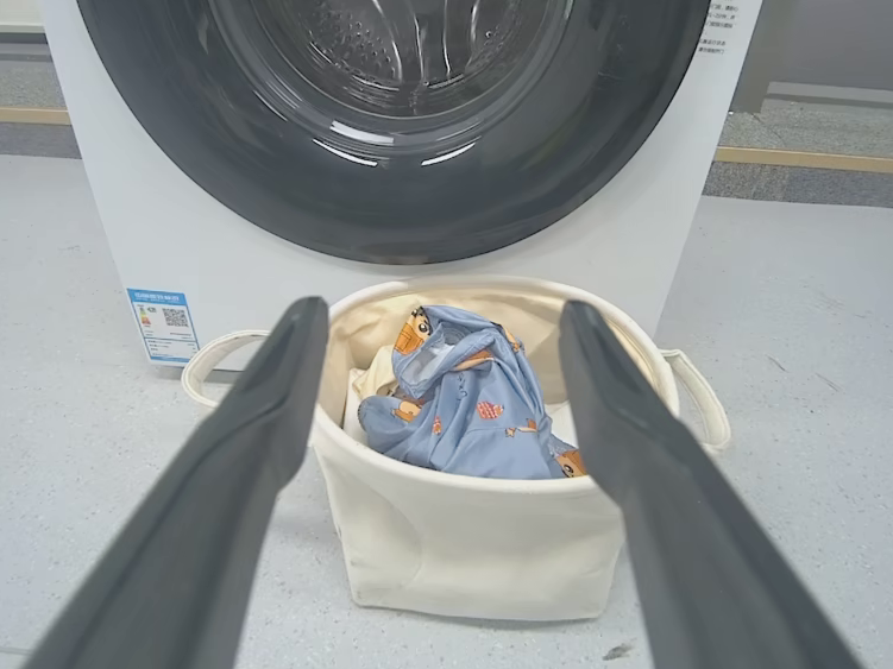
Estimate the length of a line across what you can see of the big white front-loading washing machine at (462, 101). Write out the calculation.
Actual size ≈ 59.8 cm
Opposite edges: (67, 101), (730, 101)
Apparent size = 730 - 67 = 663 px
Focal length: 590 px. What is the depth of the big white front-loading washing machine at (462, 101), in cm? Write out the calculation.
Depth = focal length · actual size / apparent size = 590 · 59.8 / 663 = 53.2 cm
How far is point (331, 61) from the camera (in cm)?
53.5
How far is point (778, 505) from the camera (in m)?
0.639
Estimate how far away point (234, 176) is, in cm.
52.6
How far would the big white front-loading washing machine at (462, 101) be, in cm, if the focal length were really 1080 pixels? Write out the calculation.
Depth = focal length · actual size / apparent size = 1080 · 59.8 / 663 = 97.4 cm
